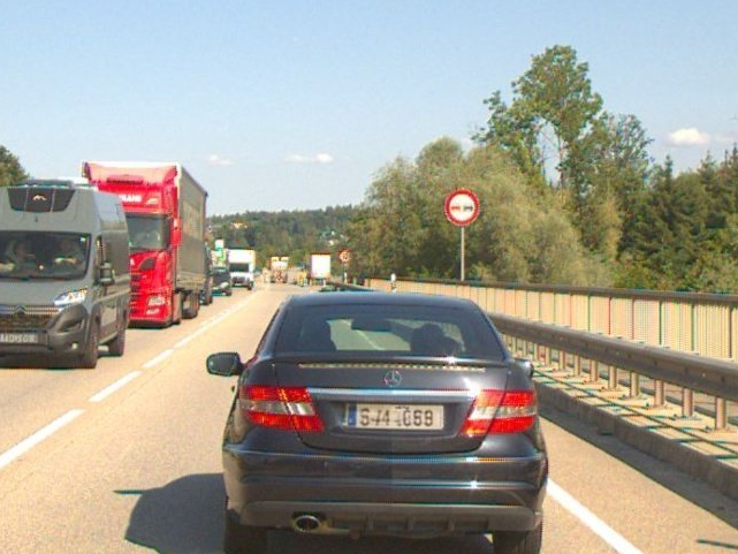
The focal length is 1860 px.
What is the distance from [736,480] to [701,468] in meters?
1.10

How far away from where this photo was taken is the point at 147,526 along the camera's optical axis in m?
11.0

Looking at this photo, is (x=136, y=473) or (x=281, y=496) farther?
(x=136, y=473)

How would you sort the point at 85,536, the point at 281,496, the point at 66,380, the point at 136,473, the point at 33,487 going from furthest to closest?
the point at 66,380 → the point at 136,473 → the point at 33,487 → the point at 85,536 → the point at 281,496

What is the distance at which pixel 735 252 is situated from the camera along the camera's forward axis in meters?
74.7

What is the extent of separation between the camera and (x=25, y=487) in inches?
507

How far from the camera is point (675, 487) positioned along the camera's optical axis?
13.5m

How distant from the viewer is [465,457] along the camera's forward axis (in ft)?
28.4

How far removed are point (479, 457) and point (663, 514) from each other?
139 inches

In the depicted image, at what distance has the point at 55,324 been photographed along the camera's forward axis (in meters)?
27.6

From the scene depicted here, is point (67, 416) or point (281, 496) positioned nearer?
point (281, 496)

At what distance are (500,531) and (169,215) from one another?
38.5 m

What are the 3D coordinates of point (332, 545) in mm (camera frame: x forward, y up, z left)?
(8834, -1215, 174)

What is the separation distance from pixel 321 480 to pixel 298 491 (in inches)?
6.4

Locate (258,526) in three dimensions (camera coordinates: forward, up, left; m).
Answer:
(8.65, -1.11, 0.52)

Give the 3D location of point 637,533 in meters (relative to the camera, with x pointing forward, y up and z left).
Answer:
(11.02, -1.45, -1.59)

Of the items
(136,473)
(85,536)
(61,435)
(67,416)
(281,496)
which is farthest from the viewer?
(67,416)

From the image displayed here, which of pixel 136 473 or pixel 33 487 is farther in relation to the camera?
pixel 136 473

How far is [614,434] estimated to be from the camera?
17561mm

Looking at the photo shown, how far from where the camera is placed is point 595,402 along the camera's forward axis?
19.3 meters

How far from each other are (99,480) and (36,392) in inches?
369

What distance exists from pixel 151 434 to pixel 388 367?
28.5ft

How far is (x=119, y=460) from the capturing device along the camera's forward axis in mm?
14763
